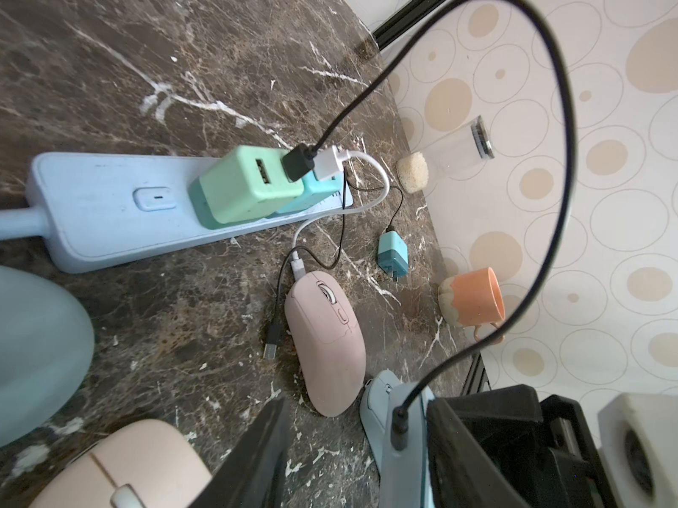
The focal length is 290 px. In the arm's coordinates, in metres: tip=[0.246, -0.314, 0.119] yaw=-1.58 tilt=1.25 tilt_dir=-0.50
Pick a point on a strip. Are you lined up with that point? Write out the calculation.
Strip: at (96, 211)
Spot straight below the gripper: (185, 420)
Error right in the image ~ -0.073 m
Error up in the image ~ 0.070 m
Image right, in the arm's axes = (cos(yaw), sin(yaw)) = (cos(-1.58), sin(-1.58)) = (-0.009, -1.000)
Image up, in the arm's axes = (-sin(yaw), cos(yaw)) = (1.000, -0.009)
Move = error right * image right + error up * image up = -0.073 * (-0.009, -1.000) + 0.070 * (1.000, -0.009) = (0.071, 0.072) m
Goal = tip + move = (0.246, -0.314) + (0.071, 0.072) = (0.317, -0.242) m
Distance to move = sqrt(0.071**2 + 0.072**2) = 0.101 m
Lined up (within 0.02 m)? 0.101 >= 0.02, so no
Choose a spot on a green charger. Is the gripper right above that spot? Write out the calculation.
Green charger: at (246, 189)
Spot straight below the gripper: (185, 420)
Error right in the image ~ -0.035 m, ignoring height (the point only appears right of the landing spot because of the viewpoint)
Error up in the image ~ 0.087 m
Image right, in the arm's axes = (cos(yaw), sin(yaw)) = (cos(-1.58), sin(-1.58)) = (-0.009, -1.000)
Image up, in the arm's axes = (-sin(yaw), cos(yaw)) = (1.000, -0.009)
Move = error right * image right + error up * image up = -0.035 * (-0.009, -1.000) + 0.087 * (1.000, -0.009) = (0.087, 0.034) m
Goal = tip + move = (0.246, -0.314) + (0.087, 0.034) = (0.333, -0.280) m
Distance to move = sqrt(0.087**2 + 0.034**2) = 0.093 m
Lined up (within 0.02 m)? 0.093 >= 0.02, so no
